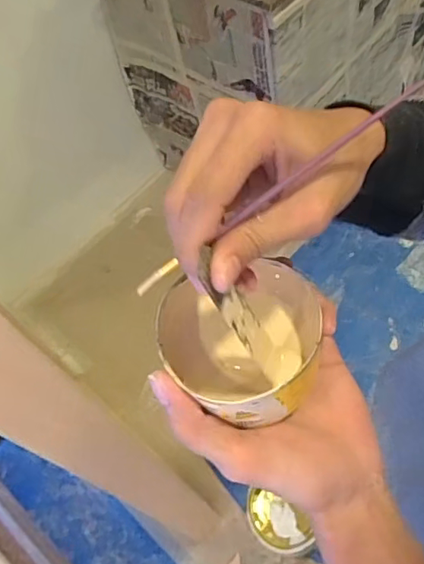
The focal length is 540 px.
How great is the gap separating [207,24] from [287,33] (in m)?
0.20

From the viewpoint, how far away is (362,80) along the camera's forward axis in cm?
147.3

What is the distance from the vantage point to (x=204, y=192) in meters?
0.22

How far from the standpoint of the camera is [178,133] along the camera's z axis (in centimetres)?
169.5

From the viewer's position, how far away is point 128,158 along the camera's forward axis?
1824 millimetres

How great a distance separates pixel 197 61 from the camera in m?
1.30

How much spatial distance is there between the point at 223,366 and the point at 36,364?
0.24m

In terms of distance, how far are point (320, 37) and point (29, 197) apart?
1.02m

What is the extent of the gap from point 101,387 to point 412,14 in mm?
1500

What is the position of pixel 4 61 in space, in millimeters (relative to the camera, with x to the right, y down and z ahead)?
(-570, -618, 1447)

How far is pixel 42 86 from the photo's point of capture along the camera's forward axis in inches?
60.87

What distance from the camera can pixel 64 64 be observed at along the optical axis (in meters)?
1.53

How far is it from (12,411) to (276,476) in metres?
0.30

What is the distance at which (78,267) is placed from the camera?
186.5 centimetres

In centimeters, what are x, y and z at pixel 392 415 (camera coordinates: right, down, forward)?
(16.0, 11.1, 48.5)

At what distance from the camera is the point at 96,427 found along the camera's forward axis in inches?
23.77

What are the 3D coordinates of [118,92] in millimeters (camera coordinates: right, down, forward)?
(-296, -614, 1655)

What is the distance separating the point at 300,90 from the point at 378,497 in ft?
3.68
